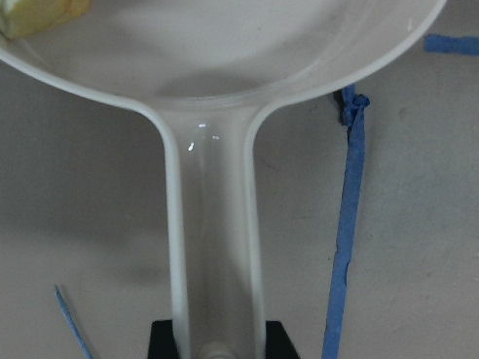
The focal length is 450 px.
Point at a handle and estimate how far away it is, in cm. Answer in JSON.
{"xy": [219, 319], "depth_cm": 15.5}
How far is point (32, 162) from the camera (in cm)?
24.7
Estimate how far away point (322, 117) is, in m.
0.249
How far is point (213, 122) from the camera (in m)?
0.166
